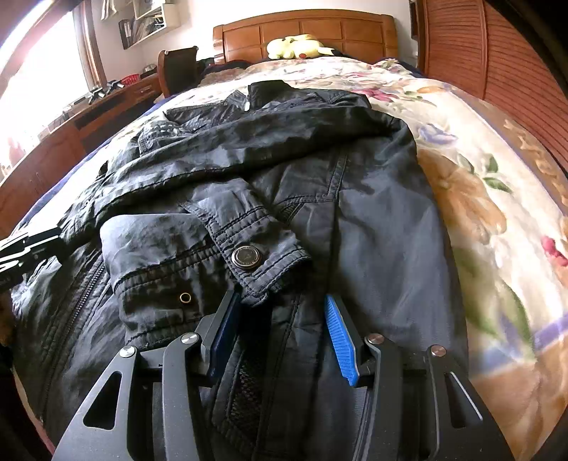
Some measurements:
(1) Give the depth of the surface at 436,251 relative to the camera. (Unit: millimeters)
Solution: About 110 millimeters.
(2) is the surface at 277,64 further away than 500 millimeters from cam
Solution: Yes.
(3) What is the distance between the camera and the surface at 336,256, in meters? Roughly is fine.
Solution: About 0.13 meters.
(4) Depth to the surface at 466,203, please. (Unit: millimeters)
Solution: About 157 millimeters.
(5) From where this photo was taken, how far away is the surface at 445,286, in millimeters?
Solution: About 97 millimeters.
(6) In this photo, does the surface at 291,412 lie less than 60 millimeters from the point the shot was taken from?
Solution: No.
